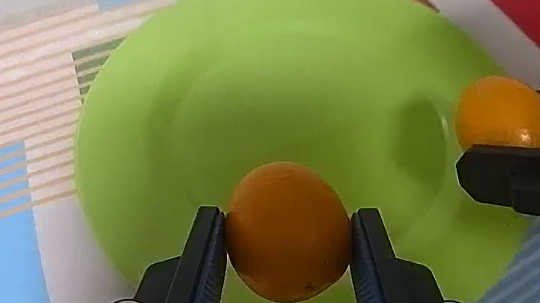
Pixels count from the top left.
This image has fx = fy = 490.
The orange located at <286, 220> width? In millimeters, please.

30 mm

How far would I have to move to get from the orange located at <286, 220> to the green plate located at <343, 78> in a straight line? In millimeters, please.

159 mm

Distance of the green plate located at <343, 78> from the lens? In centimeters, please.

26.0 cm

